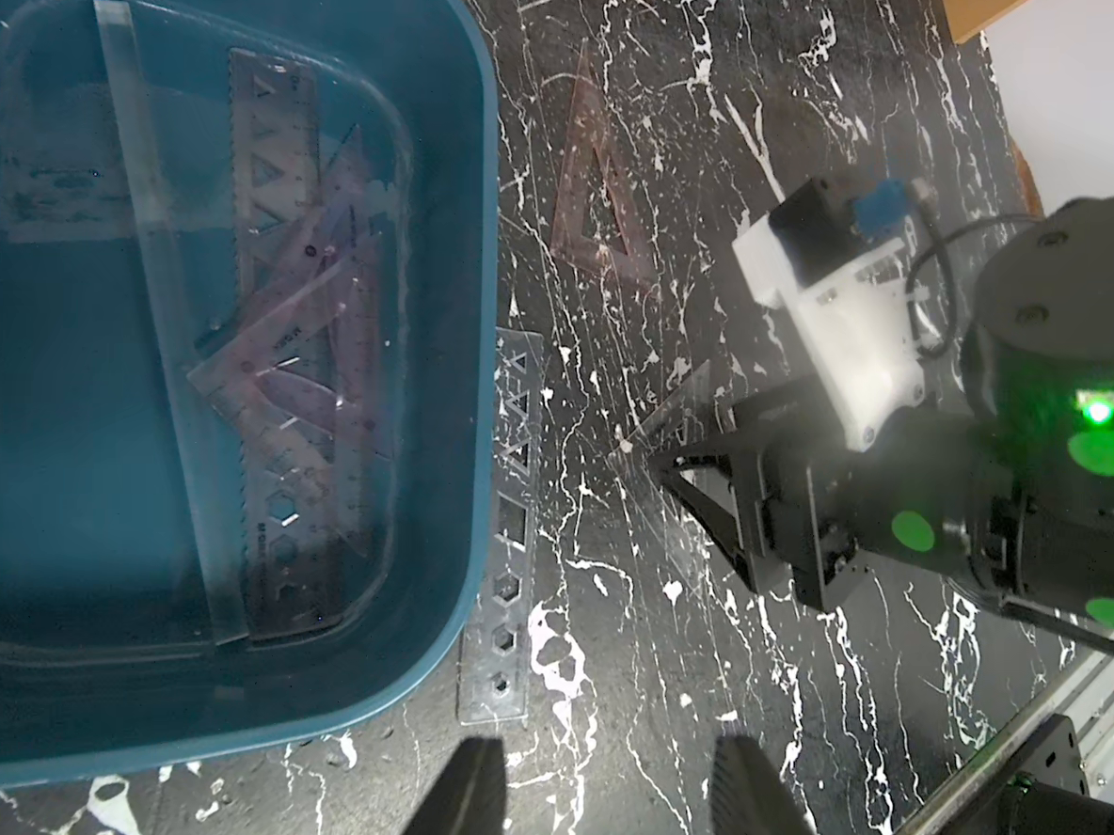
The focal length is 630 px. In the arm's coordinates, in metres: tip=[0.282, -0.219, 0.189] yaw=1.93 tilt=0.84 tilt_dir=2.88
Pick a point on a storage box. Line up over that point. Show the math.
Storage box: at (359, 685)
Going straight down, the gripper lands at: (396, 652)
Error right in the image ≈ -0.009 m
Error up in the image ≈ -0.008 m
Image right, in the arm's axes = (cos(yaw), sin(yaw)) = (cos(1.93), sin(1.93)) = (-0.352, 0.936)
Image up, in the arm's axes = (-sin(yaw), cos(yaw)) = (-0.936, -0.352)
Move = error right · image right + error up · image up = -0.009 · (-0.352, 0.936) + (-0.008) · (-0.936, -0.352) = (0.011, -0.006) m
Goal = tip + move = (0.282, -0.219) + (0.011, -0.006) = (0.293, -0.225) m
Length of the move = √(0.011² + (-0.006)²) = 0.013 m
Lined up already (within 0.02 m)? 0.013 < 0.02, so yes
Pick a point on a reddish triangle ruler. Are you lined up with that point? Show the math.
Reddish triangle ruler: at (593, 185)
Going straight down, the gripper lands at: (396, 652)
Error right in the image ≈ 0.103 m
Error up in the image ≈ 0.203 m
Image right, in the arm's axes = (cos(yaw), sin(yaw)) = (cos(1.93), sin(1.93)) = (-0.352, 0.936)
Image up, in the arm's axes = (-sin(yaw), cos(yaw)) = (-0.936, -0.352)
Move = error right · image right + error up · image up = 0.103 · (-0.352, 0.936) + 0.203 · (-0.936, -0.352) = (-0.226, 0.025) m
Goal = tip + move = (0.282, -0.219) + (-0.226, 0.025) = (0.056, -0.194) m
Length of the move = √((-0.226)² + 0.025²) = 0.227 m
Lined up (within 0.02 m)? 0.227 ≥ 0.02, so no
